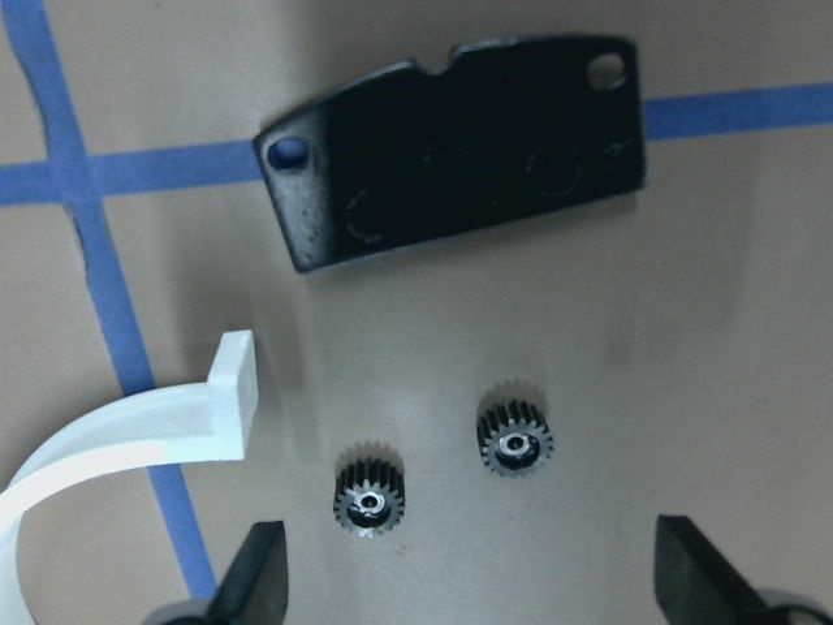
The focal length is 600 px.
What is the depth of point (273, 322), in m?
0.169
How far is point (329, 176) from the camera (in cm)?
14.3
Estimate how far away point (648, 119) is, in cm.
15.2
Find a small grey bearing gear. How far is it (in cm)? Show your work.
Pixel: (368, 507)
Endpoints: (368, 458), (368, 537)
Size in the image = 537 - 458 = 79 px
Actual size ≈ 2.5 cm
Depth = focal length · actual size / size in the image = 600 · 2.5 / 79 = 19.0 cm
